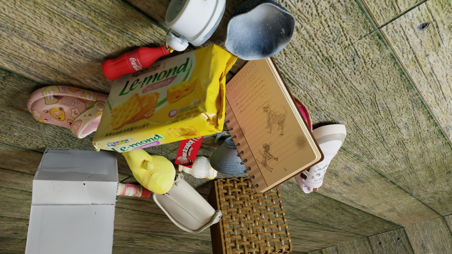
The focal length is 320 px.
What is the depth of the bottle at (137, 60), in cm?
55.1
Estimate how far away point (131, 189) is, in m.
0.994
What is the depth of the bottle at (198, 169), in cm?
91.3
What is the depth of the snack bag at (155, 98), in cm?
53.6
